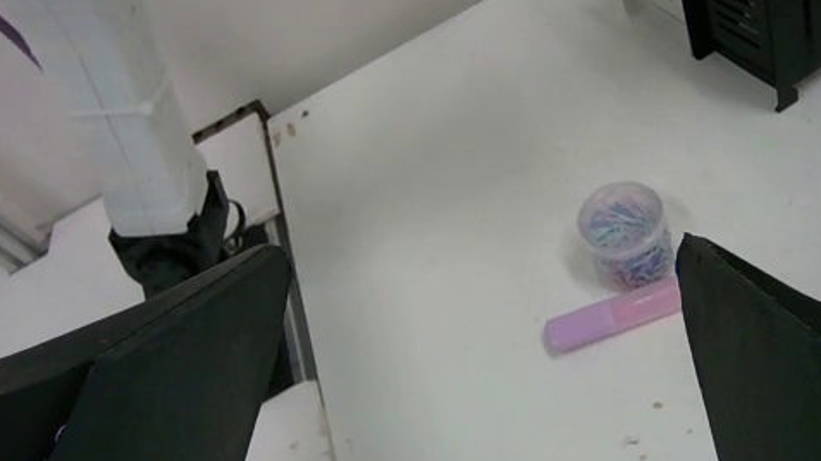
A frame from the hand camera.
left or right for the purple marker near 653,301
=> That's right.
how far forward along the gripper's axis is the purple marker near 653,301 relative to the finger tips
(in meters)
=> Close to 0.138m.
